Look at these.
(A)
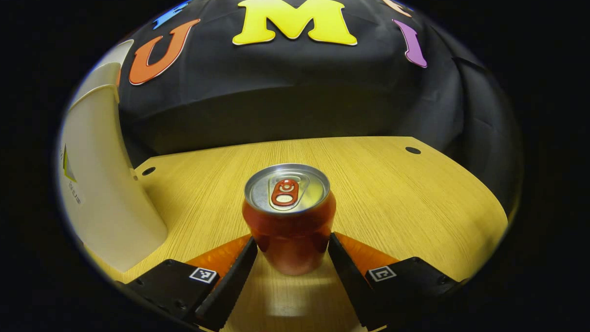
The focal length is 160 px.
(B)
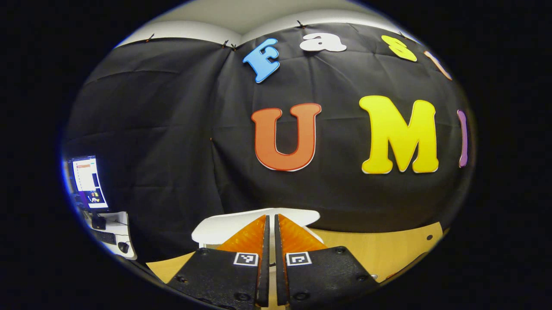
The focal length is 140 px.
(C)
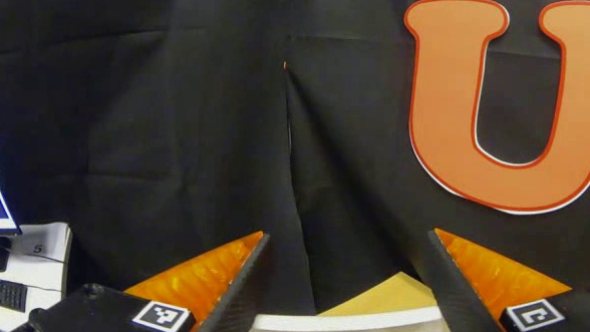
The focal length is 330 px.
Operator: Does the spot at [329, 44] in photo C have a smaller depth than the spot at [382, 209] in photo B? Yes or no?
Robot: No
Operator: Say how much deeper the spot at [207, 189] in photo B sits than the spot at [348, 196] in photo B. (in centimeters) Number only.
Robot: 30.3
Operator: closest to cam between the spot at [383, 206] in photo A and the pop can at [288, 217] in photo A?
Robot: pop can at [288, 217] in photo A
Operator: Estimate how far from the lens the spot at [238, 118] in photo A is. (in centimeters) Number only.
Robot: 38.6
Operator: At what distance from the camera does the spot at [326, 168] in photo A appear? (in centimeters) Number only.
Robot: 29.6
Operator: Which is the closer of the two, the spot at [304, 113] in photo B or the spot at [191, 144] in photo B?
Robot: spot at [304, 113] in photo B
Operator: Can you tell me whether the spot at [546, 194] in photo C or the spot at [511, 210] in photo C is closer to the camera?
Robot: spot at [546, 194] in photo C
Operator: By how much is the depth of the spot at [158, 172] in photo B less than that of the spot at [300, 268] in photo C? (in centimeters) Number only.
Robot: 30.3
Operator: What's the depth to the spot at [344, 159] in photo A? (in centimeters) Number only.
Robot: 32.4
